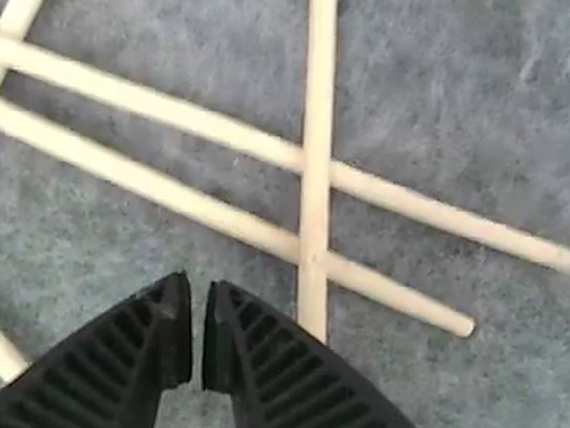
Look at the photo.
Q: Distance of pixel (400, 199) from the lens?
1. 5.4 centimeters
2. 15.9 centimeters
3. 9.3 centimeters
A: 2
Q: Estimate the distance that separates pixel (157, 104) and pixel (423, 21).
1. 3.5 centimeters
2. 6.6 centimeters
A: 2
Q: What's the camera's distance to pixel (157, 104)?
1. 9.6 centimeters
2. 6.2 centimeters
3. 14.6 centimeters
4. 4.1 centimeters
A: 3
Q: depth from camera for pixel (277, 293)
1. 110.3 centimeters
2. 57.5 centimeters
3. 30.0 centimeters
4. 15.6 centimeters
A: 4
Q: Based on this photo, what's the distance between pixel (400, 199) and pixel (277, 293)?
1. 3.4 centimeters
2. 1.9 centimeters
3. 1.0 centimeters
A: 1
Q: Report the point-to-point distance between pixel (553, 71) and pixel (39, 11).
1. 5.6 centimeters
2. 11.9 centimeters
3. 25.5 centimeters
A: 2
